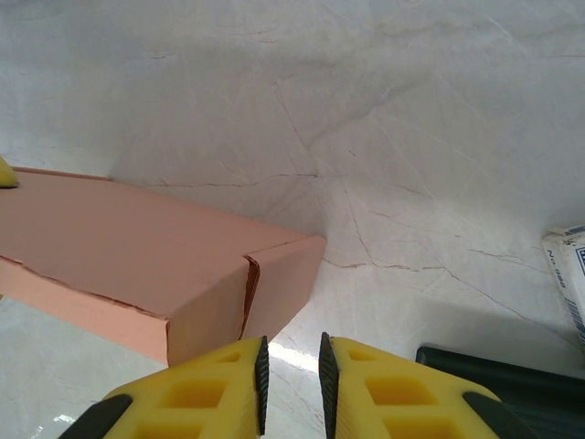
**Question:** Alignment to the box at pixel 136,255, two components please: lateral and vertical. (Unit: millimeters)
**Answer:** 41 mm left, 23 mm up

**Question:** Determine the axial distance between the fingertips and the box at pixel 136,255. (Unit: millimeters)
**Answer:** 12 mm

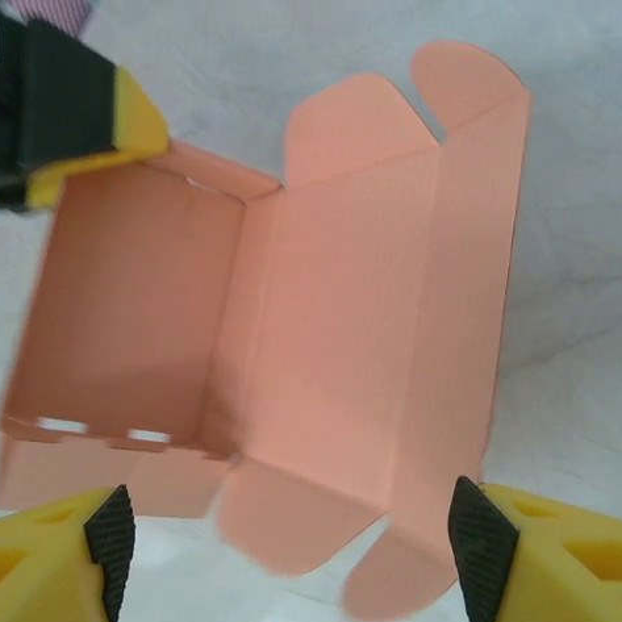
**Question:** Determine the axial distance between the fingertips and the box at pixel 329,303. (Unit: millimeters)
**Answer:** 144 mm

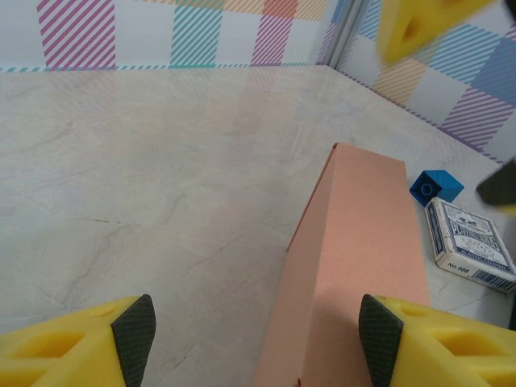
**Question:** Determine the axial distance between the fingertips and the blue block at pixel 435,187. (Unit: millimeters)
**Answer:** 249 mm

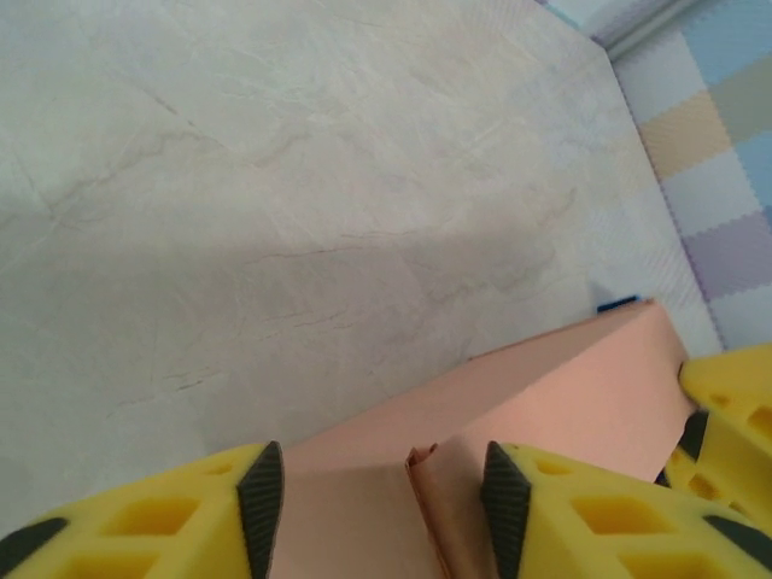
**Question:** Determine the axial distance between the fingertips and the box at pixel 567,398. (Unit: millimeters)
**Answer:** 31 mm

